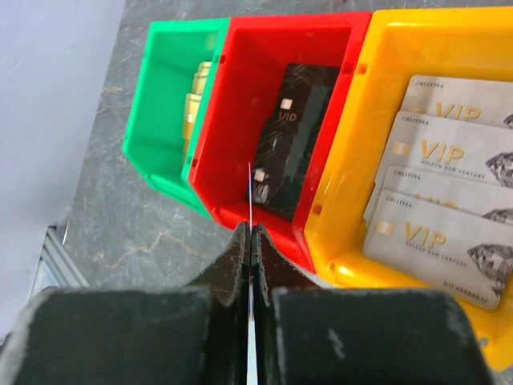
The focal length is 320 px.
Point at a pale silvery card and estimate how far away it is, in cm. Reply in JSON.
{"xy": [486, 200], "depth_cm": 19.6}
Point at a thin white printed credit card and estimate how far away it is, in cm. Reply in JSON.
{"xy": [483, 102], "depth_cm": 20.1}
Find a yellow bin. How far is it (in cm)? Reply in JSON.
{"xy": [463, 42], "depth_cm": 17.1}
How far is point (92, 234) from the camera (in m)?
0.541
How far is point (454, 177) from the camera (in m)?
0.207
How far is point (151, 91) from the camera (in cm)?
34.0
